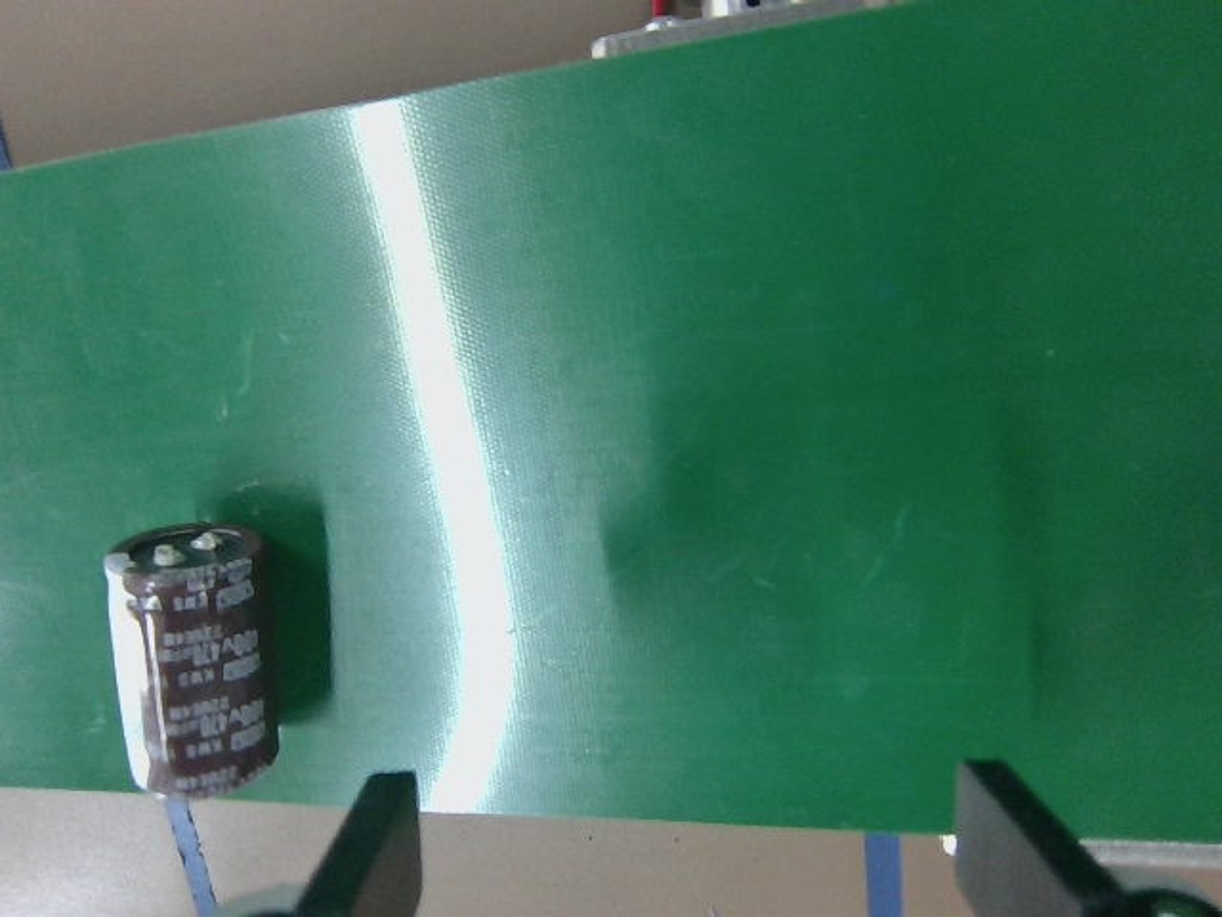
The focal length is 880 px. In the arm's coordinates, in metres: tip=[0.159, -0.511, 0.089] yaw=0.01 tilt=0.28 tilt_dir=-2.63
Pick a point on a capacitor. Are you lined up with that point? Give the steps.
Capacitor: pixel (188, 597)
Spot straight below the gripper: (697, 734)
Offset right in the picture ≈ -0.100 m
Offset up in the picture ≈ 0.028 m
Picture right, in the arm's axes = (cos(yaw), sin(yaw)) = (cos(0.01), sin(0.01)) = (1.000, 0.010)
Picture up, in the arm's axes = (-sin(yaw), cos(yaw)) = (-0.010, 1.000)
Move = offset right × picture right + offset up × picture up = -0.100 × (1.000, 0.010) + 0.028 × (-0.010, 1.000) = (-0.100, 0.027) m
Goal = tip + move = (0.159, -0.511) + (-0.100, 0.027) = (0.059, -0.484) m
Length of the move = √((-0.100)² + 0.027²) = 0.104 m
Lined up (within 0.02 m)? 0.104 ≥ 0.02, so no
